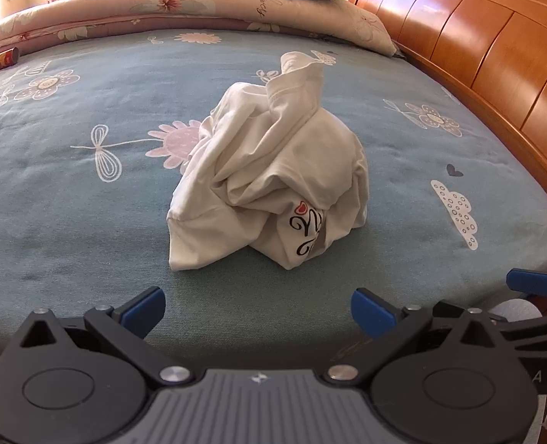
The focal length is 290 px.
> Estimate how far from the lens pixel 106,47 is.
640 mm
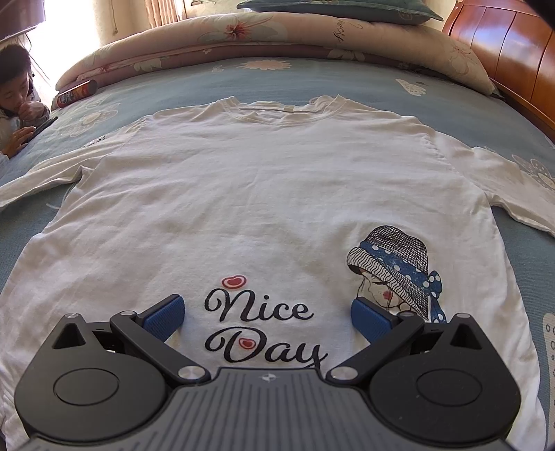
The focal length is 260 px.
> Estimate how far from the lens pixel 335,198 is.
208 mm
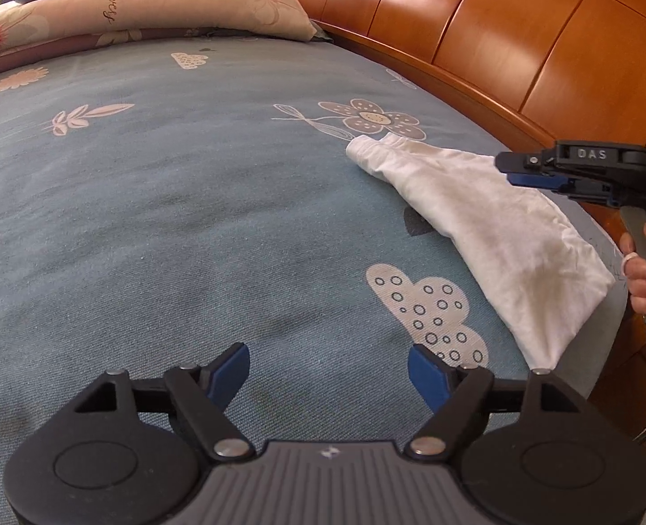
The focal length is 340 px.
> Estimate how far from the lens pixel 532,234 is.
285 mm
